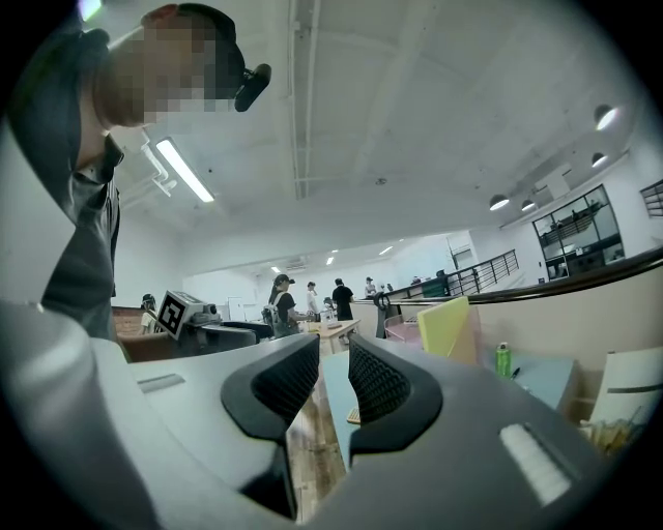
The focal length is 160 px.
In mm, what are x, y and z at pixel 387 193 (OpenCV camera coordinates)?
(1333, -1620, 3461)

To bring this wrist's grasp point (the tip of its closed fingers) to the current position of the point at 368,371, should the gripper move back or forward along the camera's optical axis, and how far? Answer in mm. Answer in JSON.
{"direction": "back", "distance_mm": 26}

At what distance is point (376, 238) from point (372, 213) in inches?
22.88

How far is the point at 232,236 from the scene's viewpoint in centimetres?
304.6

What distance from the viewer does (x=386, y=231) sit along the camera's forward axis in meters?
3.331

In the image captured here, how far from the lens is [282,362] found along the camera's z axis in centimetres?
7.0

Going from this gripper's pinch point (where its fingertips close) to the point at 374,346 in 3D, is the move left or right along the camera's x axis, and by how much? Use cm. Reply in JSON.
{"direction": "right", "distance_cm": 3.3}

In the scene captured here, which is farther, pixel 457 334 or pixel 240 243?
pixel 240 243

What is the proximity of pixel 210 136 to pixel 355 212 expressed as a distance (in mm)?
2973

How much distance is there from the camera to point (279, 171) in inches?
100.39

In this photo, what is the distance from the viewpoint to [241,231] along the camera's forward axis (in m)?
3.087

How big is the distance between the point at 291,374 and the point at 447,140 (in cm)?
396.7

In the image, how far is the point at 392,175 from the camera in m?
3.189

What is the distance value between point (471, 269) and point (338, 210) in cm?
443.0

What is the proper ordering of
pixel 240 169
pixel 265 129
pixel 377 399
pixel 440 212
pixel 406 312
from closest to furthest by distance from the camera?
1. pixel 377 399
2. pixel 406 312
3. pixel 265 129
4. pixel 240 169
5. pixel 440 212

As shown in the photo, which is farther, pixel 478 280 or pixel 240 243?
pixel 478 280

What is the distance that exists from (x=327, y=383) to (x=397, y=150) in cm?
358.3

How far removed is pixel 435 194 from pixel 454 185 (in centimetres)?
68.3

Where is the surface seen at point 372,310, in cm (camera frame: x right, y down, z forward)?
(55.1, 67.9, 205.4)

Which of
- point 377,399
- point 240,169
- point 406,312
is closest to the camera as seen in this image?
point 377,399

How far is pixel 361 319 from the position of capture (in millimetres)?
2470

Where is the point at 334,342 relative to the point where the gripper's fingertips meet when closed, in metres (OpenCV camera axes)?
(0.030, 0.966, 1.715)

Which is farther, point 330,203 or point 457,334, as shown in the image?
point 330,203

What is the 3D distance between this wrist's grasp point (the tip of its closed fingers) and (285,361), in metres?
0.039

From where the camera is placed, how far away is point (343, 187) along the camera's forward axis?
3414 mm

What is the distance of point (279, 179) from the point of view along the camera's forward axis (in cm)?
274.3

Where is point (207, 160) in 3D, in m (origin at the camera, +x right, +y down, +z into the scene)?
(-1.996, -1.601, 1.857)
